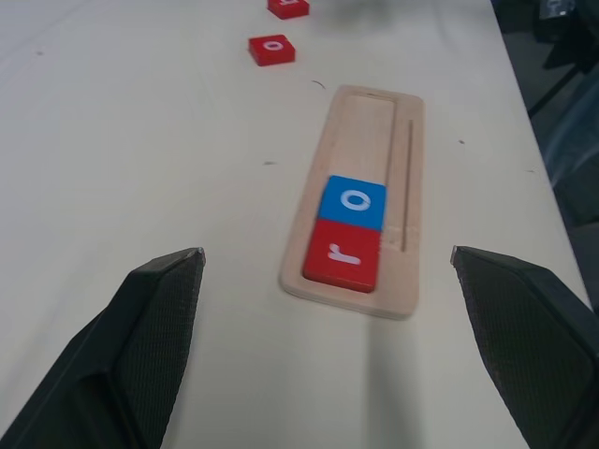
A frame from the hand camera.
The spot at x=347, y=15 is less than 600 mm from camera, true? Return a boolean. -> true
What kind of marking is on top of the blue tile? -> A white ring, like a letter O
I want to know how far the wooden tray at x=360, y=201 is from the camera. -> about 181 mm
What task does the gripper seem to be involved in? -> Placing lettered tiles in a holder
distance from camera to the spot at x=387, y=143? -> about 225 mm
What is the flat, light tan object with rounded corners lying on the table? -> It is a shallow wooden tray with a recess and a narrow groove.
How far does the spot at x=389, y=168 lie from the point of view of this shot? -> about 207 mm
